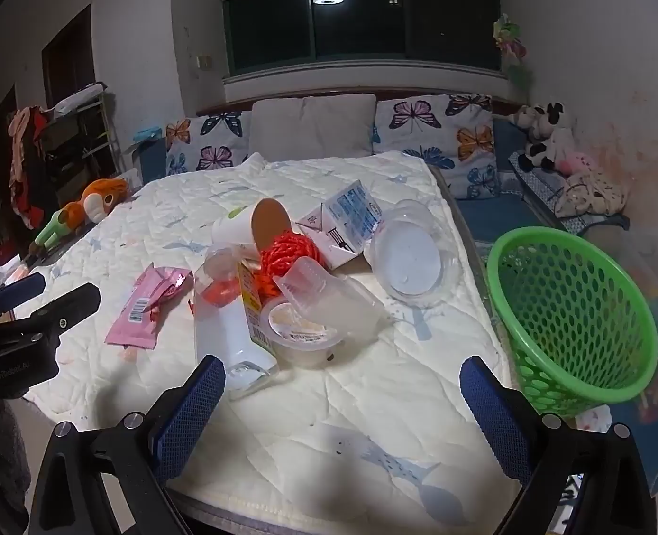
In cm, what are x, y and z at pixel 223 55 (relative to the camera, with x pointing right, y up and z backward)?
(-83.6, 163.6, -171.0)

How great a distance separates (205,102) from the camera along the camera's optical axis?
5.347 feet

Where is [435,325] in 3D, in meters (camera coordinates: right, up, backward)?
(0.095, -0.052, -0.245)

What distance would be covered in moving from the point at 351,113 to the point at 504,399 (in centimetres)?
127.1

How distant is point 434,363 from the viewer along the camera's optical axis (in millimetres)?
215

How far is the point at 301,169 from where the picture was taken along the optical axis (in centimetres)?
61.7

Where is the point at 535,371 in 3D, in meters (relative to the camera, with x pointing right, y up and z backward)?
(0.198, -0.099, -0.216)

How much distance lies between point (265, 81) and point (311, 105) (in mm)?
968

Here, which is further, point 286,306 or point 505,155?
point 505,155

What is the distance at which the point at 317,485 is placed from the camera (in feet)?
0.484

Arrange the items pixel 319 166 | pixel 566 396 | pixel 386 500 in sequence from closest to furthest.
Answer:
pixel 386 500, pixel 566 396, pixel 319 166

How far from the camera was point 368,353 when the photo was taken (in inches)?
9.07

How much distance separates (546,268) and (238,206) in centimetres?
52.3

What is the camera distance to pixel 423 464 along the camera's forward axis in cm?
15.2

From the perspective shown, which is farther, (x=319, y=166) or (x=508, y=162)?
(x=508, y=162)

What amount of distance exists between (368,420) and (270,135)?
128.7cm

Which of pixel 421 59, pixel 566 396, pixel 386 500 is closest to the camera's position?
pixel 386 500

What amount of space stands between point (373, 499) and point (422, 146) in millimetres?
1225

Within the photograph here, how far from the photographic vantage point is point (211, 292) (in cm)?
27.6

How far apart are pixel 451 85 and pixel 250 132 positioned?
1393 mm

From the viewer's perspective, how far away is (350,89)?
1667 millimetres

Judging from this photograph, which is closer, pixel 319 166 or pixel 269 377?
pixel 269 377

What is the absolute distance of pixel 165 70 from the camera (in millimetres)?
1263
